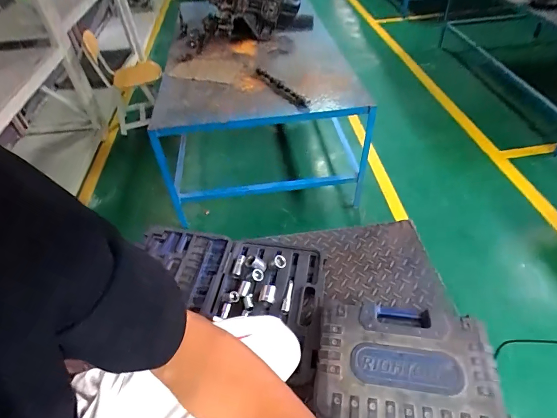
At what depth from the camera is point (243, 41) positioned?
2.10m

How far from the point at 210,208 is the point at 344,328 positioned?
181.9 cm

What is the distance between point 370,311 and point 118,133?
246.3 cm

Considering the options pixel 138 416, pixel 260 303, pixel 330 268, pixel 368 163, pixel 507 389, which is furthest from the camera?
pixel 368 163

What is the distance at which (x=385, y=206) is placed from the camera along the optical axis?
6.564 ft

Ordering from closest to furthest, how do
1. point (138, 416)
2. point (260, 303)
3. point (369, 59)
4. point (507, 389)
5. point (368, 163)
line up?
point (138, 416) < point (260, 303) < point (507, 389) < point (368, 163) < point (369, 59)

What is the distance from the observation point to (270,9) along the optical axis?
1934mm

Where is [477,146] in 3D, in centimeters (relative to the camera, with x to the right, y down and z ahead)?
(126.7, -39.6, 222.0)

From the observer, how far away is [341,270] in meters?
1.01

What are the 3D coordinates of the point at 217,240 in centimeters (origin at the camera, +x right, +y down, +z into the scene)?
(-18.3, 9.5, 104.9)

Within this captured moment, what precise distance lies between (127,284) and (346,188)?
178.7 cm

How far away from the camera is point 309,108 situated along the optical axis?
150.8 cm

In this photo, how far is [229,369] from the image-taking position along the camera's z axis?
1.045 ft

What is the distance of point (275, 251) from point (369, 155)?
1.23 metres

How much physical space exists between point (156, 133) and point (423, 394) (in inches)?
57.03

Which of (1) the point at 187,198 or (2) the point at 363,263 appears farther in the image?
(1) the point at 187,198

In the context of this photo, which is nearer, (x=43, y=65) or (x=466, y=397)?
(x=466, y=397)

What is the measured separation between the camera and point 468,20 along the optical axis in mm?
2132

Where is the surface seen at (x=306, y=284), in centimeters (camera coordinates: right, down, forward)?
(7.7, 20.8, 96.0)

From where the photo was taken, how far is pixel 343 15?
238.6 centimetres

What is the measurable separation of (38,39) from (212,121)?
4.701 ft

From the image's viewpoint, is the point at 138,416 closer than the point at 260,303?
Yes

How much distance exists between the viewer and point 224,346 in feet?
1.11
